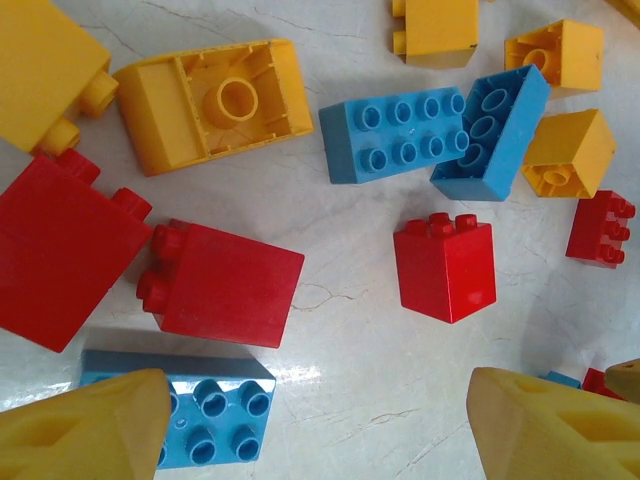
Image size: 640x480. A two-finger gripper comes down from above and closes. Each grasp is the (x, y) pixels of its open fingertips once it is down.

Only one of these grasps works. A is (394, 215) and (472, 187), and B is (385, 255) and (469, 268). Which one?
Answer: B

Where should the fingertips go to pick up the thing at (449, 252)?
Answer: [[410, 199], [429, 322]]

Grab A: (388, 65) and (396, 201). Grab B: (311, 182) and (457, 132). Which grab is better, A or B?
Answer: A

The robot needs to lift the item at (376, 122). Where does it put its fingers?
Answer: [[380, 72], [398, 195]]

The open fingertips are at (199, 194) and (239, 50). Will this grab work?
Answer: No

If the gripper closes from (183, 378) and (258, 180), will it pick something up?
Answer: Yes

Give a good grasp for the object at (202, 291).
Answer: [[186, 350], [229, 199]]

